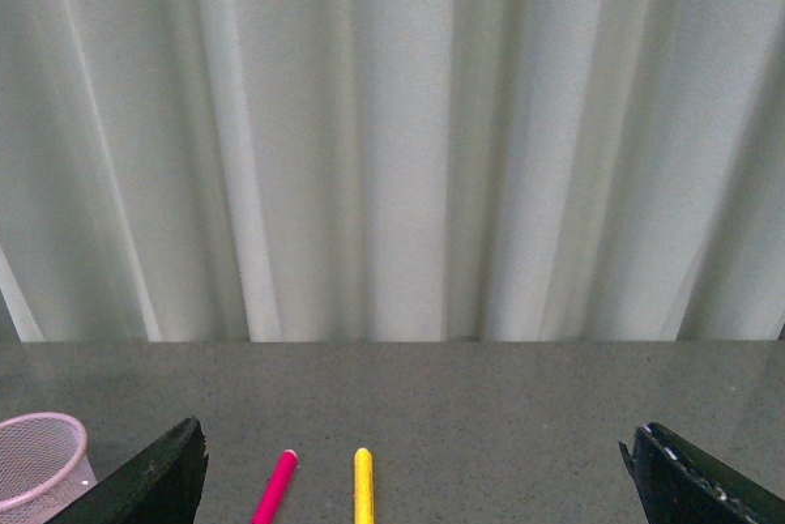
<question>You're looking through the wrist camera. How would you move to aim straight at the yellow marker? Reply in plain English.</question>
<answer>Slide 0.011 meters to the left and 0.262 meters down.</answer>
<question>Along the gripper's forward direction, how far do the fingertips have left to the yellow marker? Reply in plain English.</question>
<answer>It's 0.190 meters.</answer>
